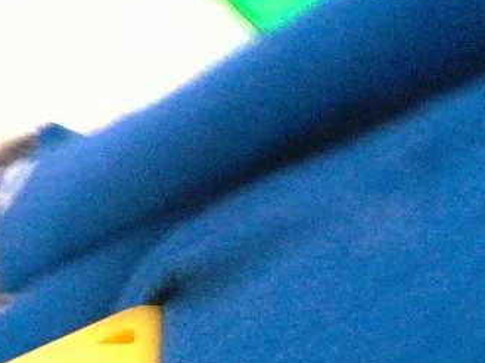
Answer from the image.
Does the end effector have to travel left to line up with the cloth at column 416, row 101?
No.
